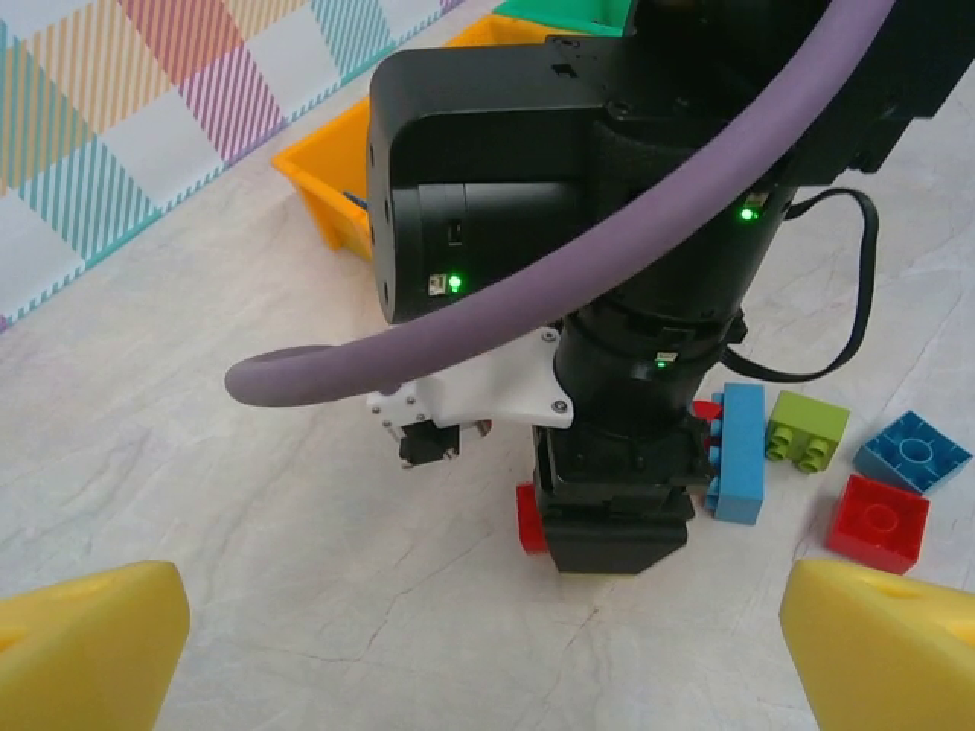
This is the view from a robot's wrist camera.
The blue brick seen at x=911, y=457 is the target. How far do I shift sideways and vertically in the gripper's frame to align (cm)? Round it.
Right: 21 cm and down: 9 cm
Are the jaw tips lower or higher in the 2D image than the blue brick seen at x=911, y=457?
Lower
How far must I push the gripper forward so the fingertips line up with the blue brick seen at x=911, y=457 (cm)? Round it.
17 cm
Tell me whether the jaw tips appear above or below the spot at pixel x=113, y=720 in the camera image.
Above
